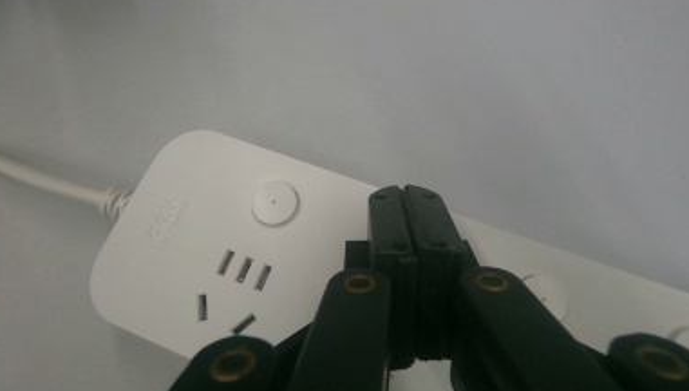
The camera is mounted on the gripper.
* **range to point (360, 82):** 17.8 cm.
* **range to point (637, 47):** 17.3 cm.
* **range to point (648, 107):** 16.4 cm.
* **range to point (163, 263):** 12.4 cm.
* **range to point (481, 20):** 18.4 cm.
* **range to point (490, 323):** 5.9 cm.
